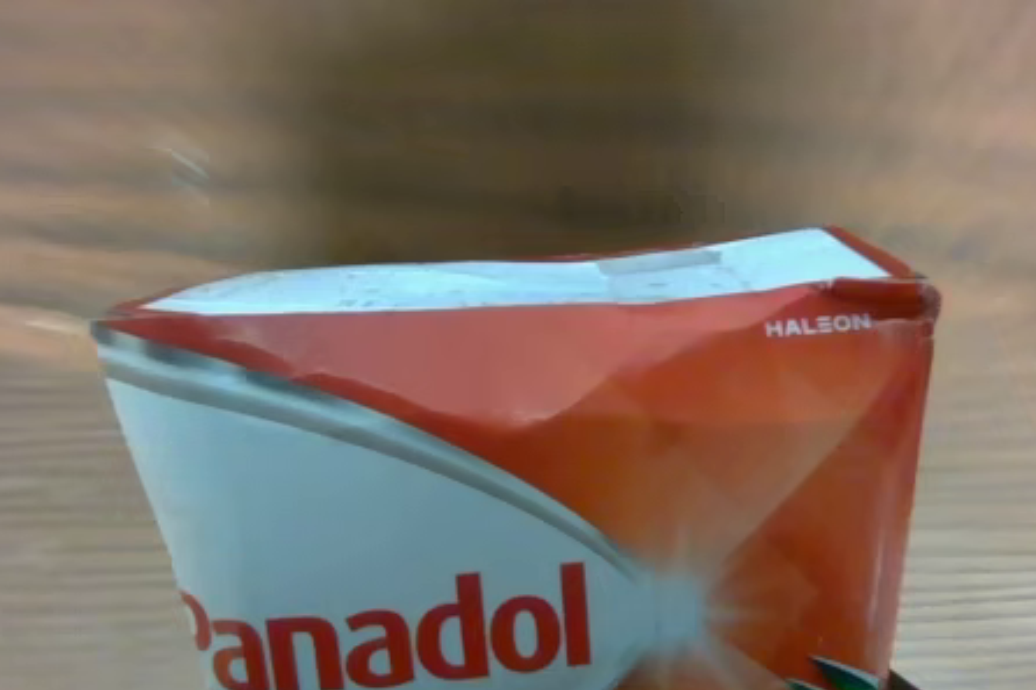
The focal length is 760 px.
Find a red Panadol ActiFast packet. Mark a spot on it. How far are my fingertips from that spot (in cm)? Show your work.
Where the fingertips would meet: pixel (541, 686), depth ≈ 9.5 cm
Red Panadol ActiFast packet: pixel (530, 477), depth ≈ 5.9 cm
Ahead = object depth − fingertip depth = 5.9 − 9.5 = -3.6 cm
Right of the fingertips ≈ -0.1 cm
Down from the fingertips ≈ -2.9 cm
Straight-line distance = √(ahead² + right² + down²) = √((-3.6)² + (-0.1)² + (-2.9)²) = 4.6 cm
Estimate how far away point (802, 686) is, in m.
0.066
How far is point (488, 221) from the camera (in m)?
0.136
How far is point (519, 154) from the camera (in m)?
0.134
